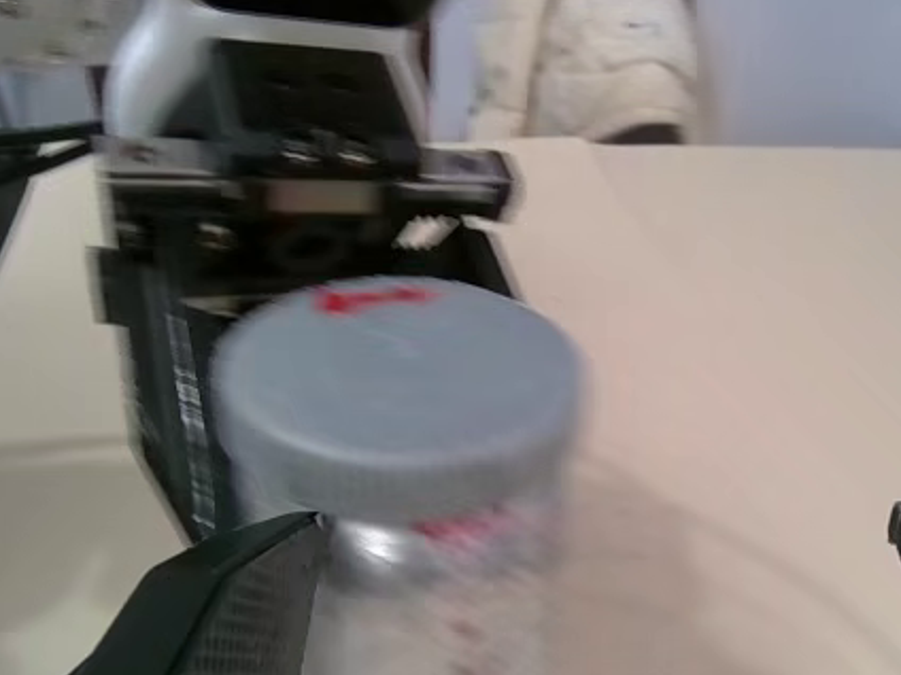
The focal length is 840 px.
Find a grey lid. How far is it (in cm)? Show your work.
Position in the image: (383, 400)
Edge pixels: (214, 390), (579, 410)
Size in pixels = √((579 - 214)² + (410 - 390)²) = 366 px
True size ≈ 5.0 cm
Distance = focal length × true size / size in pixels = 840 × 5.0 / 366 = 11.5 cm
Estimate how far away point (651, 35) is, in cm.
87.9
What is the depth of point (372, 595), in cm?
11.0
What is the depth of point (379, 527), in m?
0.107
